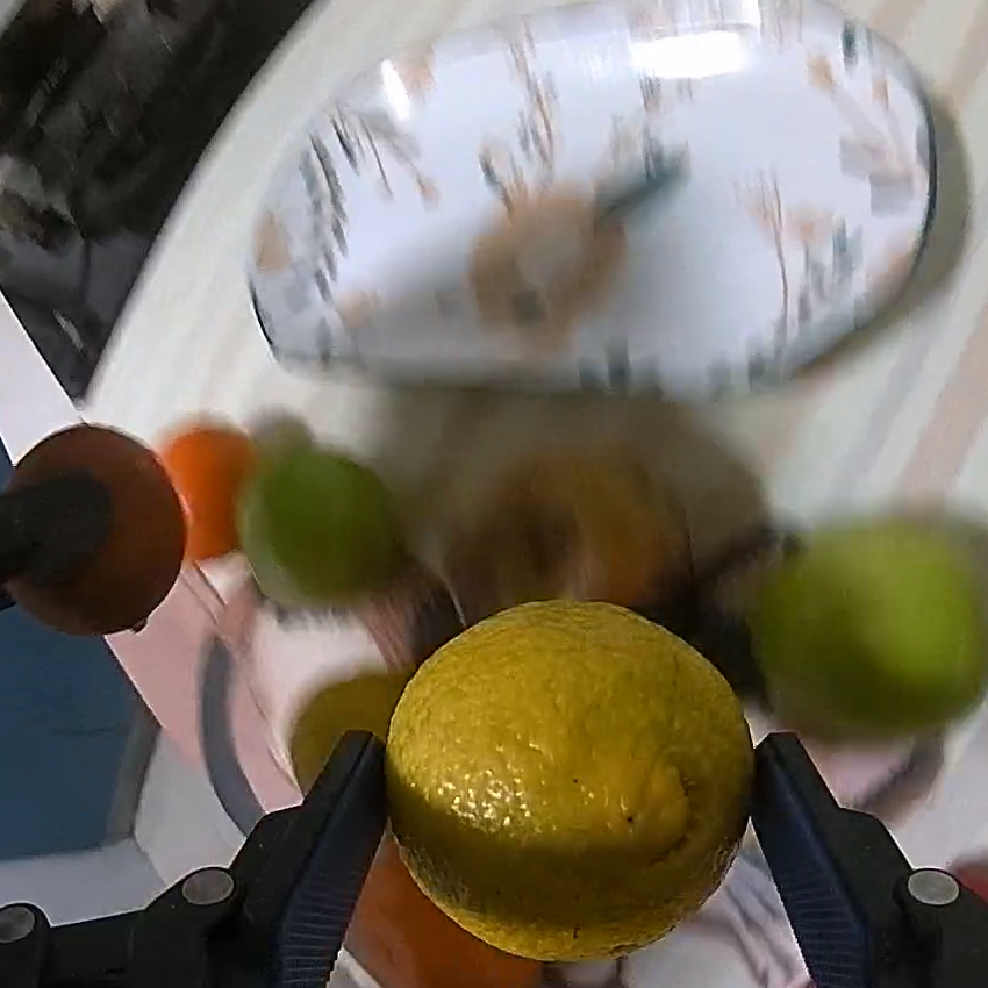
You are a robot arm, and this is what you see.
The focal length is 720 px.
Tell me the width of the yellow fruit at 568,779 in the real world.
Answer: 5.5 cm
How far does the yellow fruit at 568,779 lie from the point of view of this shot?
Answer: 9.3 cm
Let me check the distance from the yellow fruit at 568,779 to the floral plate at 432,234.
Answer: 24.0 cm
